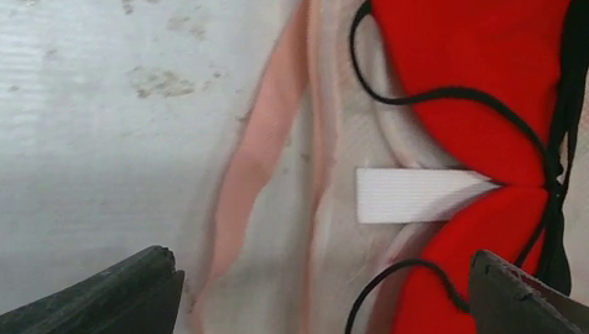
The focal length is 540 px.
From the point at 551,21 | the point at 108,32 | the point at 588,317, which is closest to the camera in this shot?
the point at 588,317

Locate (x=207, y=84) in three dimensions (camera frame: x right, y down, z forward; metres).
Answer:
(-0.032, -0.030, 0.203)

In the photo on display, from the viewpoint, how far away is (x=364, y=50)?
0.636 ft

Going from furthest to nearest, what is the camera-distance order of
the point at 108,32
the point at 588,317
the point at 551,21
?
the point at 551,21, the point at 108,32, the point at 588,317

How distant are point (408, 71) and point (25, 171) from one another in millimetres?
136

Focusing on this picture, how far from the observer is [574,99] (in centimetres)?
25.5

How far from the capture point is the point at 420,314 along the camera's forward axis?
19.8 centimetres

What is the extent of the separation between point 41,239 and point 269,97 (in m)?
0.094

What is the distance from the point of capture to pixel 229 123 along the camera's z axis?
207mm

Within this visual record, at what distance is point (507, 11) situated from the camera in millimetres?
237

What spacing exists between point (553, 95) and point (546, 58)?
1.8 cm

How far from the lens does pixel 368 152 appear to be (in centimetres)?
21.9

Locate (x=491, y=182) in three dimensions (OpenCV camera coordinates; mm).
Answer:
(90, 7, 237)

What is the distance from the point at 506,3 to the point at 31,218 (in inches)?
8.17

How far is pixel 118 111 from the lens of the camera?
189 millimetres

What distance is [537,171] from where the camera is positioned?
0.807ft

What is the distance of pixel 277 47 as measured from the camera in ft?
0.699

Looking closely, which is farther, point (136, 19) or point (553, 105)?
point (553, 105)

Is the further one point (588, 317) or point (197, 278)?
point (197, 278)

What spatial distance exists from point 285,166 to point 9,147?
9.6 cm

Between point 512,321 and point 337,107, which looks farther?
point 337,107

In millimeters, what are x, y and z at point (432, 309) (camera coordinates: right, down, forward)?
(54, 56, 203)
